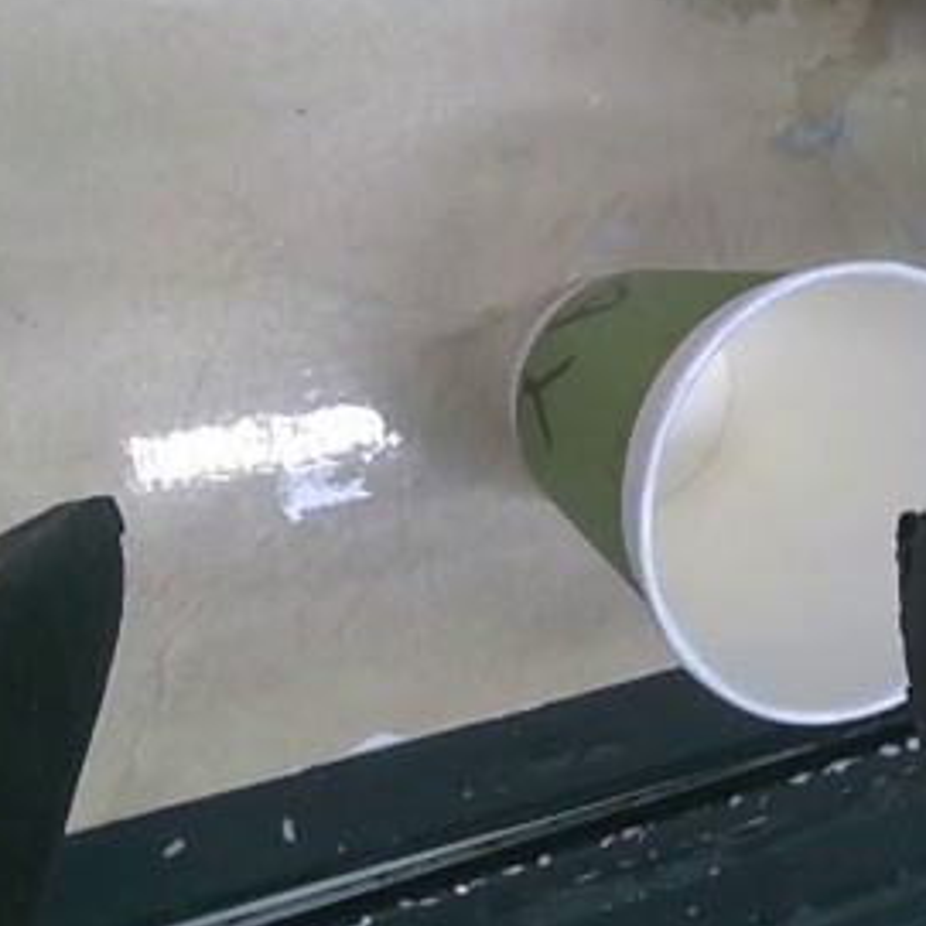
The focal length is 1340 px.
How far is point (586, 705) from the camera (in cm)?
35.6
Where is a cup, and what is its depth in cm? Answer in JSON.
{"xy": [736, 428], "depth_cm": 35.6}
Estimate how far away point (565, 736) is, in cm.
35.5
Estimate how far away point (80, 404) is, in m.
0.297
